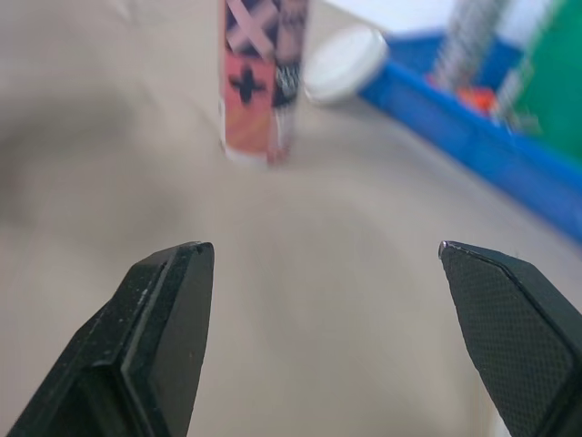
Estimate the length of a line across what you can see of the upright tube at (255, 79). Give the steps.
True size ≈ 6.3 cm
Endpoints: (221, 77), (299, 82)
Size in the image = √((299 − 221)² + (82 − 77)²) = 78 px
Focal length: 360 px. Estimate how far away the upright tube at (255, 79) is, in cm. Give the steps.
Distance from the camera = focal length × true size / size in the image = 360 × 6.3 / 78 = 29.1 cm
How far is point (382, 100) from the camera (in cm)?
40.1
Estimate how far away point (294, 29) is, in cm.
25.8
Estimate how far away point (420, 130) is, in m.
0.378
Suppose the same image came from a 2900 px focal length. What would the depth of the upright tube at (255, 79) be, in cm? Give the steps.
Distance from the camera = focal length × true size / size in the image = 2900 × 6.3 / 78 = 234.2 cm
